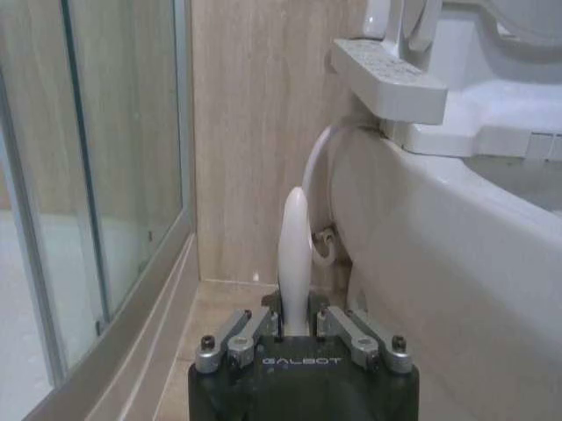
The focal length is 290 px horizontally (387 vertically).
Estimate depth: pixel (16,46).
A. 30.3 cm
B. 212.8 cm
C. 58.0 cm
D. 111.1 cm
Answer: A
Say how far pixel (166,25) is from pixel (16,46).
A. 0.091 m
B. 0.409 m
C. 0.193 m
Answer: B
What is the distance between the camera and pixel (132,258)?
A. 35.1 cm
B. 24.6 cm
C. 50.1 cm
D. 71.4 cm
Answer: C
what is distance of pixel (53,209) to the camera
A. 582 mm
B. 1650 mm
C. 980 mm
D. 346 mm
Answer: D
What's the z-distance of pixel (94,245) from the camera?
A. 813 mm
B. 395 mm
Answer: B
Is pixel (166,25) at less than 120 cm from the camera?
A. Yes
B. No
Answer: A
